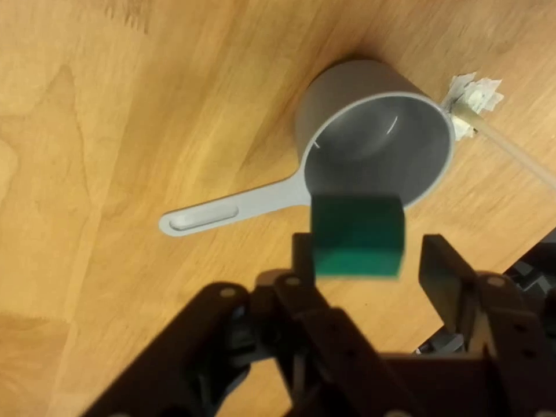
[request] Compare point (141, 382) with point (161, 32): which one is closer to the camera?
[reply] point (141, 382)
[request] Depth of point (294, 124) from the viewer?
[reply] ~27.5 centimetres
[request] Point (122, 194) is how far from the camera?
[reply] ~29.5 centimetres
[request] Estimate how far from the lens point (527, 388) is.
[reply] ~7.4 centimetres
[request] How far does point (405, 28) lie from the point of view of this shot?
[reply] ~24.3 centimetres
[request] What distance separates point (307, 25) from the camera?
[reply] ~23.5 centimetres
